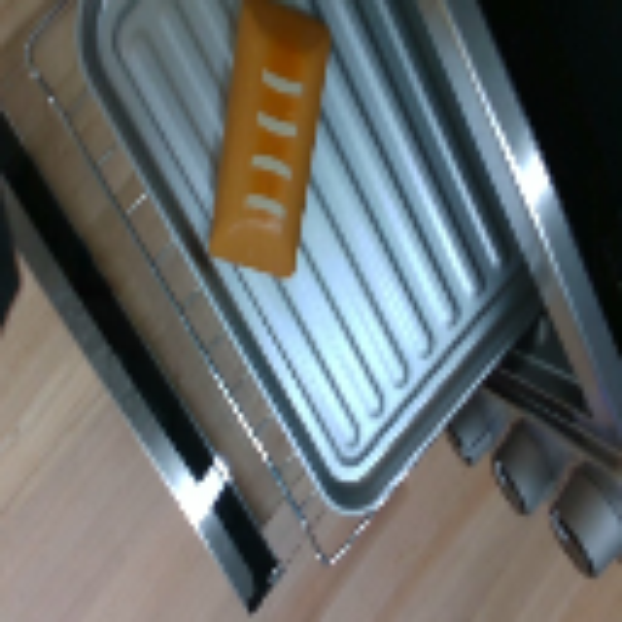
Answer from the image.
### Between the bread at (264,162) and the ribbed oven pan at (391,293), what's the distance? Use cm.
11 centimeters.

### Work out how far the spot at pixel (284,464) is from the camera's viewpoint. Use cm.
46 centimeters.

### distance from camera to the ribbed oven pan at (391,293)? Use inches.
15 inches.

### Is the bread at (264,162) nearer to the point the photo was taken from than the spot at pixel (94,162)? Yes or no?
Yes.

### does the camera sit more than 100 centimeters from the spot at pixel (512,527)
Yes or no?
No.

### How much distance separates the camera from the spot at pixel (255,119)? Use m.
0.34 meters.

